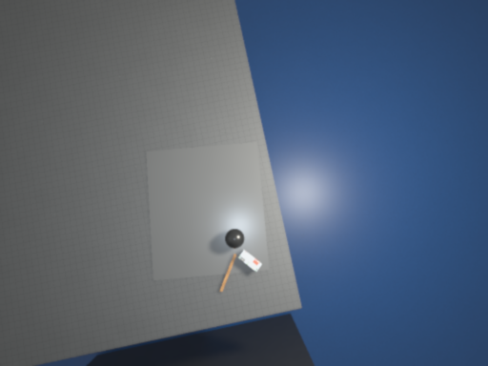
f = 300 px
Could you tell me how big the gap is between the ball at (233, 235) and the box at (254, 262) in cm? 1.7 cm
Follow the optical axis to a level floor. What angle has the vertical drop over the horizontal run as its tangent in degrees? 84°
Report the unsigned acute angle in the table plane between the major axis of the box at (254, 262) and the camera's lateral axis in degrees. 38°
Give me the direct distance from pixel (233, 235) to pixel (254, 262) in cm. 12.0 cm
